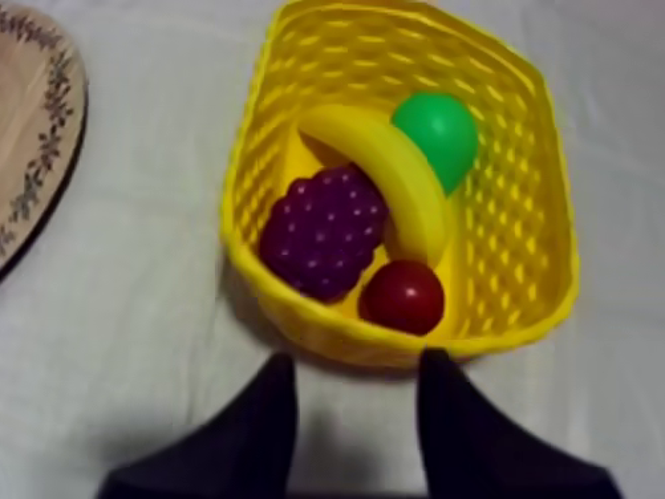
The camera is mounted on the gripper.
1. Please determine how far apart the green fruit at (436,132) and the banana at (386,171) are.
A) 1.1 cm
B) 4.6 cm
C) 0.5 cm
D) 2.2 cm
B) 4.6 cm
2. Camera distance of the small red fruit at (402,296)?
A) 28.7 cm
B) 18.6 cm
A) 28.7 cm
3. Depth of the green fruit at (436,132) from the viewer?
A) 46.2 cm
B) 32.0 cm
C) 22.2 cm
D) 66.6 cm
B) 32.0 cm
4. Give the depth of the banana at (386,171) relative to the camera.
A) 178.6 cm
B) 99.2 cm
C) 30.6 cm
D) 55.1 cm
C) 30.6 cm
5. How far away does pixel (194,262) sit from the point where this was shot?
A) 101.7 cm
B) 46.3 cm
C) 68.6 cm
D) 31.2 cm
D) 31.2 cm
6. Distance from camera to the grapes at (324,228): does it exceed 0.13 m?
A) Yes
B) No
A) Yes
